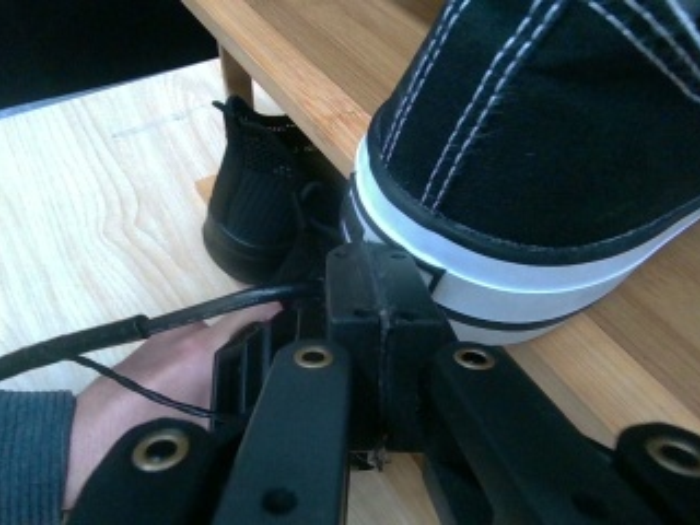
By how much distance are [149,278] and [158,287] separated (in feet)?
0.036

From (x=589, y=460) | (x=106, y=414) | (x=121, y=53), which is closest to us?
(x=589, y=460)

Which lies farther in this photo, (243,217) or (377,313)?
(243,217)

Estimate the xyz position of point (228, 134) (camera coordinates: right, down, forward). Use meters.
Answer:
(-0.071, -0.075, 0.273)

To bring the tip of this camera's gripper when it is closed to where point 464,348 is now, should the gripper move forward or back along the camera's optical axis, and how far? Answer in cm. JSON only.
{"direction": "back", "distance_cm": 3.6}

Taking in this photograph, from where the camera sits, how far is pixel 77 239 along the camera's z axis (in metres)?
0.359

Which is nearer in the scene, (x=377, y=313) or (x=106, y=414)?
(x=377, y=313)

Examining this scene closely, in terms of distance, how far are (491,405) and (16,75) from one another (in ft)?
4.815

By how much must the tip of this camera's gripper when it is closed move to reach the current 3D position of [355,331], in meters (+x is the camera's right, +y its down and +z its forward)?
(0.000, 0.005, -0.032)

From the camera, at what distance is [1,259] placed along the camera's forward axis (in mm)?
341

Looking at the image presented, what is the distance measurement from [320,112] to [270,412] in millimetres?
130

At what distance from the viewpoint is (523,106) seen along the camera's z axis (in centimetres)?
9.8

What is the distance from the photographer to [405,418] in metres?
0.084

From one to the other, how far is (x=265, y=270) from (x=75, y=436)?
154 mm

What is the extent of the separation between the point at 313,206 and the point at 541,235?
12.8cm

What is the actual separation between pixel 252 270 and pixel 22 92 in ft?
4.088

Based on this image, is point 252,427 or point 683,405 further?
point 683,405

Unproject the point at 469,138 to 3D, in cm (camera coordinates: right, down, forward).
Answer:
(2.6, -2.7, 10.7)

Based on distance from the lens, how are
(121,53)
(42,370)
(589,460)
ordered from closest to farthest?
(589,460), (42,370), (121,53)

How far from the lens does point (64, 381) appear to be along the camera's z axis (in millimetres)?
290

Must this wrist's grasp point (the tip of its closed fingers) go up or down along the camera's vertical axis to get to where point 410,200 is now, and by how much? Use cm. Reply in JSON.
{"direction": "up", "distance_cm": 2.0}

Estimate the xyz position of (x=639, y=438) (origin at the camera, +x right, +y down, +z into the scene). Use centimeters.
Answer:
(3.5, 2.2, 6.0)

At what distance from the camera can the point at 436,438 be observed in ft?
0.257

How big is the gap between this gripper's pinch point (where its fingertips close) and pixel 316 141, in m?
0.077

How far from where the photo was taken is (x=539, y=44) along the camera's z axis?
0.091m

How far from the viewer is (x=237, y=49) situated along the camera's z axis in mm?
196

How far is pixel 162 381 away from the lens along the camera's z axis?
20.2 cm
